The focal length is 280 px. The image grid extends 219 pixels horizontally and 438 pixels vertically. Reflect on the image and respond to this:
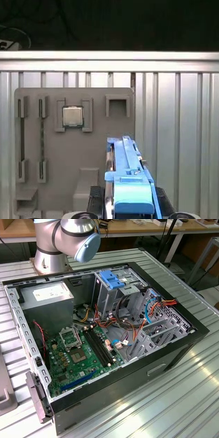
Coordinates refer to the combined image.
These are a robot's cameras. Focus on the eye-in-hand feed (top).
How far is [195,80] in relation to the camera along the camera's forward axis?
48.9 centimetres

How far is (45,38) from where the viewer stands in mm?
1289

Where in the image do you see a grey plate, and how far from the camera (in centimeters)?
[97,151], 48.9 centimeters

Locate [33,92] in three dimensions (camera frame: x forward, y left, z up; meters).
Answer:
(0.478, 0.131, 0.029)

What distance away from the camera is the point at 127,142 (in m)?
0.214

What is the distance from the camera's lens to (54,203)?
498mm

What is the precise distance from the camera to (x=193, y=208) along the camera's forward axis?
50.6 centimetres

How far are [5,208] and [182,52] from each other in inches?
16.54

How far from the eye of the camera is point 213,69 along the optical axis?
1.597 ft

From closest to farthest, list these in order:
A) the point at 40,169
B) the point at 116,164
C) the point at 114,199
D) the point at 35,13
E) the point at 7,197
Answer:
the point at 114,199
the point at 116,164
the point at 40,169
the point at 7,197
the point at 35,13

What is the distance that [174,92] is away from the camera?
490 mm

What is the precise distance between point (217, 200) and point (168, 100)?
7.93 inches

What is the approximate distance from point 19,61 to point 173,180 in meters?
0.346

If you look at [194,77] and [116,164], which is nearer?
[116,164]

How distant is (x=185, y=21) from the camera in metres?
1.290

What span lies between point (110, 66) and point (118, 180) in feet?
1.190

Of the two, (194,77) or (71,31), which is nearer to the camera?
(194,77)

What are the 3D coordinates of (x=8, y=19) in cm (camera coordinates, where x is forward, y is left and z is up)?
(127.9, 47.6, 42.4)
